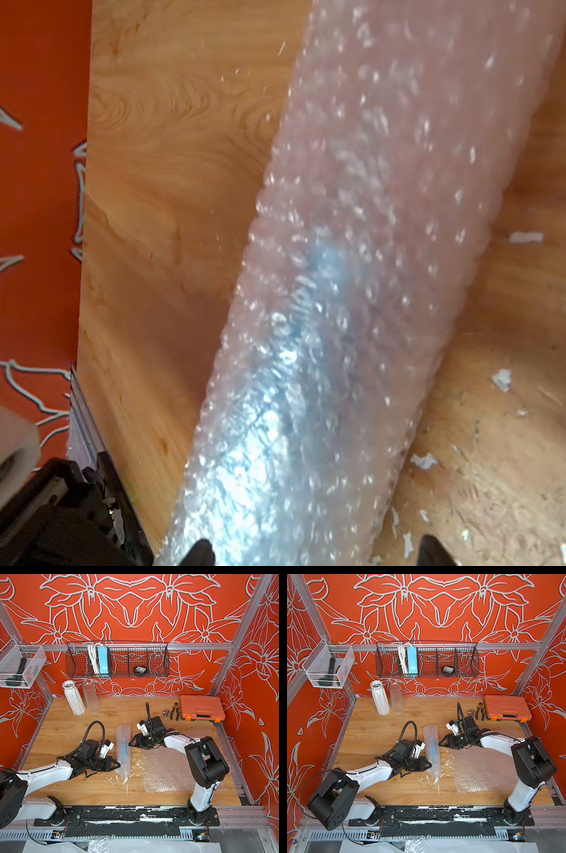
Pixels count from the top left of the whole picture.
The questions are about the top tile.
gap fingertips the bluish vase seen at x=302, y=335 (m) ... 0.062
